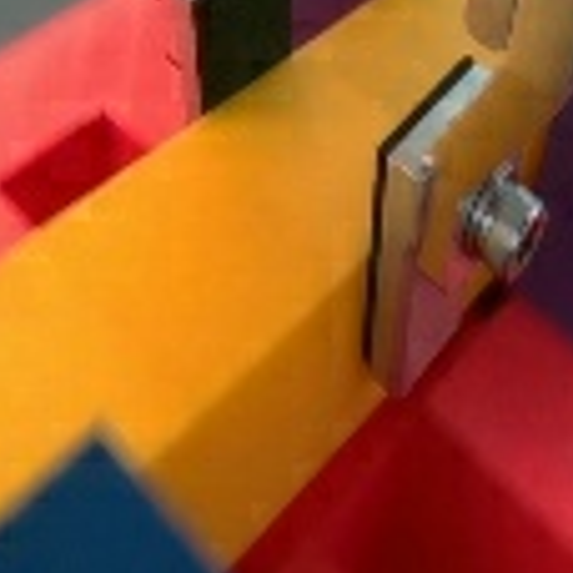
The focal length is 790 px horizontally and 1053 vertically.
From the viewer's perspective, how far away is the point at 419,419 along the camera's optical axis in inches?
6.30

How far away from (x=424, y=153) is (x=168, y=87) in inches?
4.59

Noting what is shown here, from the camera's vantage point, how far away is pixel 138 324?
0.111 meters

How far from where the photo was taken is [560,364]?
166mm

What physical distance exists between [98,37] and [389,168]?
13.5 cm

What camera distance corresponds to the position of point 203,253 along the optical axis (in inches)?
4.73

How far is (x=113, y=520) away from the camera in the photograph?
0.256ft

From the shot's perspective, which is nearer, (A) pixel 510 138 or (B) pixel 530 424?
(A) pixel 510 138

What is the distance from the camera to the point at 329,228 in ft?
0.412

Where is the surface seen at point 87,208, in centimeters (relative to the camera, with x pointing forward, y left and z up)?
(12.3, 3.1, 0.9)

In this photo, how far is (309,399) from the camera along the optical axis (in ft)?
0.417

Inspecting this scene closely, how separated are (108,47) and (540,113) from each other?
0.455 feet

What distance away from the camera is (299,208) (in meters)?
0.128

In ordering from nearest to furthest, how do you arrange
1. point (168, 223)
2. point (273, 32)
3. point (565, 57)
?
point (565, 57)
point (168, 223)
point (273, 32)

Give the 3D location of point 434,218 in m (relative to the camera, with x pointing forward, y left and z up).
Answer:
(0.113, -0.021, 0.007)

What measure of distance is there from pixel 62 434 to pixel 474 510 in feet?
0.301

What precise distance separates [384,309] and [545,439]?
5.2cm

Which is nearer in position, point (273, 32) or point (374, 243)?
point (374, 243)

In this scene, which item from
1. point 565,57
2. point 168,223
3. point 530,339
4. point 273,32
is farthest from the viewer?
point 530,339

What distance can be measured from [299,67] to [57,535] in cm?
9.0

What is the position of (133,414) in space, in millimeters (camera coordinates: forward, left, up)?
(102, 20, -13)

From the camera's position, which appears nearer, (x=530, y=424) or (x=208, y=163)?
(x=208, y=163)

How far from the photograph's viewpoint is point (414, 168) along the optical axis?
0.356 feet
